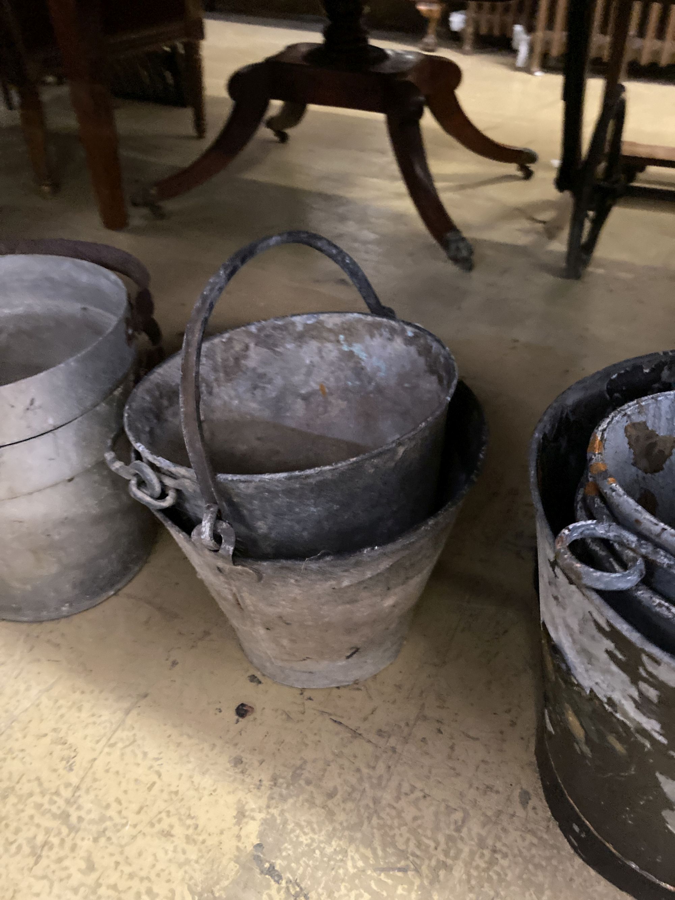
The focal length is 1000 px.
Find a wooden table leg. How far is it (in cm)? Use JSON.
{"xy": [423, 179], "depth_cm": 162.0}
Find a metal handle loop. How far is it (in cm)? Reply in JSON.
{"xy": [199, 334], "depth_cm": 79.3}
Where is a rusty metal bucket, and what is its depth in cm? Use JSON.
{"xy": [336, 587], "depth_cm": 86.0}
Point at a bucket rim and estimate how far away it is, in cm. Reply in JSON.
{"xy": [312, 470], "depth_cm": 81.5}
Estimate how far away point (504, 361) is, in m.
1.386
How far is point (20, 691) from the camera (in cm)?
101.6
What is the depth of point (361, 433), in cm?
109.8
